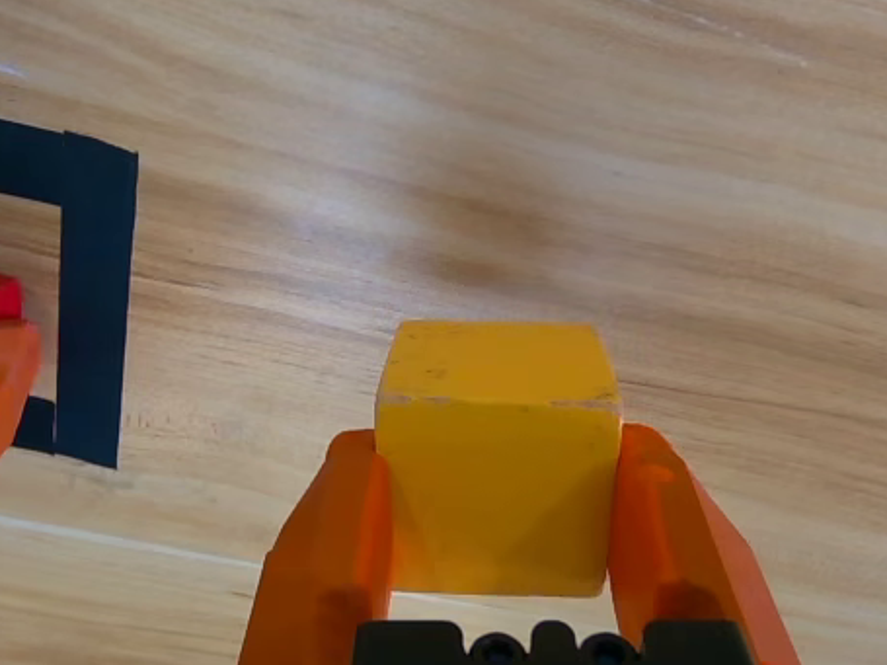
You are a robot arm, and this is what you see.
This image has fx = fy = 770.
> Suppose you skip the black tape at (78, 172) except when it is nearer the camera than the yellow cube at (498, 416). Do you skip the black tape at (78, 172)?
yes
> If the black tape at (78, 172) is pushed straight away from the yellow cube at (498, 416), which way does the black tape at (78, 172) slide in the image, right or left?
left
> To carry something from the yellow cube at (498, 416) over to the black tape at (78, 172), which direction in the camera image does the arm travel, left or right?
left
